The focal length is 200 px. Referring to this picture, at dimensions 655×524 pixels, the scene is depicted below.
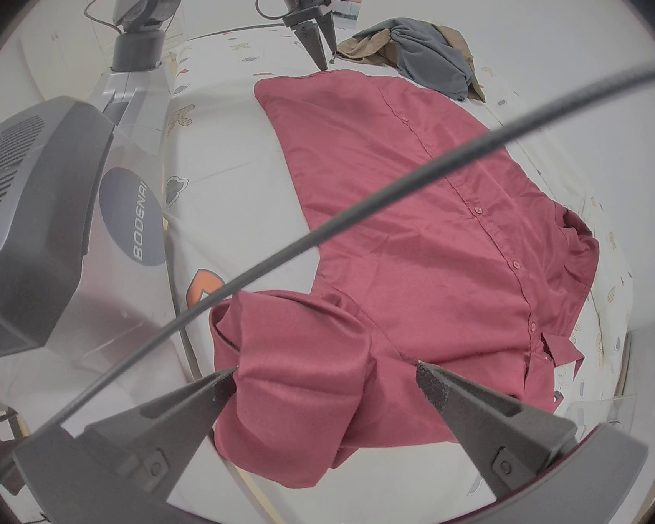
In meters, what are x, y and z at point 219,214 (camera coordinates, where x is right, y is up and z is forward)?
(-0.113, 0.051, 0.190)

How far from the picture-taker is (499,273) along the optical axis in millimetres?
192

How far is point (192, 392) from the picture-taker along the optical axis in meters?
0.060

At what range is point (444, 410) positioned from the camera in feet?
0.201

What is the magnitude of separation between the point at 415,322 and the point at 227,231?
0.194 meters

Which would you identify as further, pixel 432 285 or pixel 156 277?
pixel 432 285

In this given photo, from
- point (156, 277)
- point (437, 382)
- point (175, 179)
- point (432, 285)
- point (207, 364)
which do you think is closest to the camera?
point (437, 382)

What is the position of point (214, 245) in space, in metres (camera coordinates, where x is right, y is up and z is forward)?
(-0.109, 0.017, 0.178)

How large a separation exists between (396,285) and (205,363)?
0.183 meters

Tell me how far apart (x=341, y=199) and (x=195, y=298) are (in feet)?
0.558

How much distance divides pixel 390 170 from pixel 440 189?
0.249 ft

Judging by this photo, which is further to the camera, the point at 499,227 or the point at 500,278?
the point at 499,227

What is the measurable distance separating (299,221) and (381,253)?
85 mm

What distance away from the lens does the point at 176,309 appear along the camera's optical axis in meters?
0.157

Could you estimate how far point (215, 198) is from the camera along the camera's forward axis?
19.6 centimetres

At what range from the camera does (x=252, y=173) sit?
212 mm

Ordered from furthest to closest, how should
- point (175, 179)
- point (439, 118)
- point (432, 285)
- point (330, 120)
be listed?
point (439, 118) > point (330, 120) > point (175, 179) > point (432, 285)

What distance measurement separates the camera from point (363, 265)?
17.2 cm

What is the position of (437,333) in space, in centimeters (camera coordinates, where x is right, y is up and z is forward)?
(9.7, -6.2, 15.5)

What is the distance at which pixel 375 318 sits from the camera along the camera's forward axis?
15.1 centimetres

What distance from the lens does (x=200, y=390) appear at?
6.2 centimetres

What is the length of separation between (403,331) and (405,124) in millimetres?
324

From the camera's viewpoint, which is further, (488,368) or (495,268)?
(495,268)
